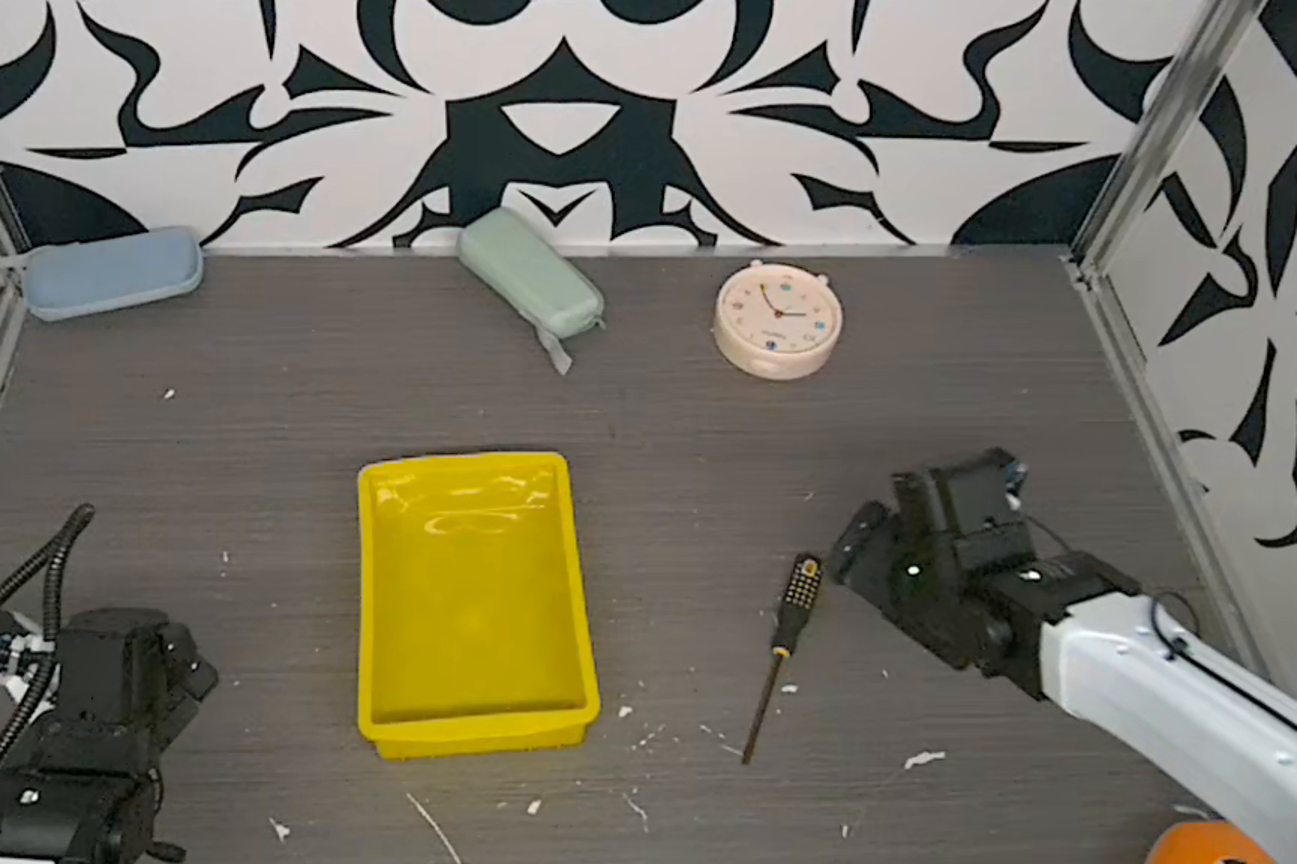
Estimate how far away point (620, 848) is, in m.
0.85
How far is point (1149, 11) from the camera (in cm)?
105.5
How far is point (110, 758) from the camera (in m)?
0.64
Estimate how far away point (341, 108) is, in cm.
114.7
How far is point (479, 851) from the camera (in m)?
0.84
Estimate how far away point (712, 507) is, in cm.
103.0
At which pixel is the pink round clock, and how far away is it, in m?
(774, 323), 1.143 m
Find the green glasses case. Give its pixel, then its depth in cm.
(560, 306), 115.4 cm
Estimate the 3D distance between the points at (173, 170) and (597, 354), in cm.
48.7
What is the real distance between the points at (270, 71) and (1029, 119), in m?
0.76
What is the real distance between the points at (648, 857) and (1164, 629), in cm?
42.0
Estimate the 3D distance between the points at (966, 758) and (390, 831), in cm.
45.1
